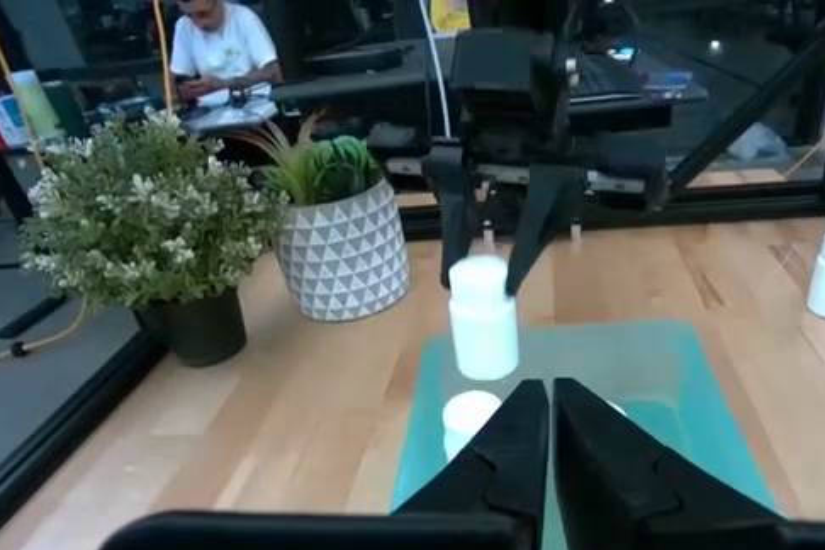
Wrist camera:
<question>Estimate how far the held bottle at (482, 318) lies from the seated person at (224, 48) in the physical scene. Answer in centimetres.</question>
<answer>295.2 centimetres</answer>
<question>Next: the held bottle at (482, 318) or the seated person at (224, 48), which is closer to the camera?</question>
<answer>the held bottle</answer>
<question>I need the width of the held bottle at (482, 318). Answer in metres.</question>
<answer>0.042 metres</answer>
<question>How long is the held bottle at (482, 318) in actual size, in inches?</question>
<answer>3.2 inches</answer>
